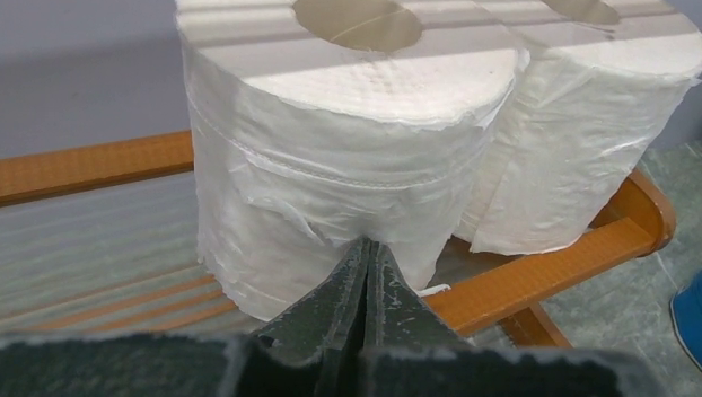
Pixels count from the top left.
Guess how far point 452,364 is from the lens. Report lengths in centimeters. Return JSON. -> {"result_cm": 3}
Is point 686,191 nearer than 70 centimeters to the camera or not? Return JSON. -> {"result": true}
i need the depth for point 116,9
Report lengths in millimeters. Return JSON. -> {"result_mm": 279}
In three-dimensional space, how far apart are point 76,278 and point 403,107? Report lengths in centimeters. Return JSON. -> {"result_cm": 33}
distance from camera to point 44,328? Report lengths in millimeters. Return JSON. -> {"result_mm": 330}
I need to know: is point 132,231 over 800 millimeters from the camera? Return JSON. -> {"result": false}
